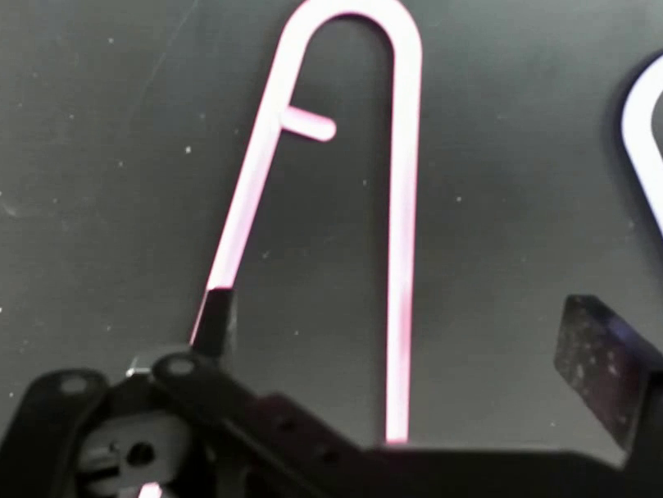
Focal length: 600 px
1. How far into the scene is the spot at (310,148), counting from the camera in cm?
17.4 cm
2. Which of the spot at (74,188) and the spot at (508,394) is at the greater distance from the camera?
The spot at (508,394)
3. Pick the nearer of the spot at (29,153) and the spot at (428,310).
The spot at (29,153)
4. the depth at the spot at (526,140) in cm?
17.8 cm
5. Estimate the distance from the camera to the spot at (597,312). Measure in cm.
15.0 cm
6. The spot at (597,312) from the spot at (526,140), distance in cm?
5.5 cm
7. Kindly provide the distance between the spot at (508,394) and the spot at (310,148). Measure in cm.
11.0 cm
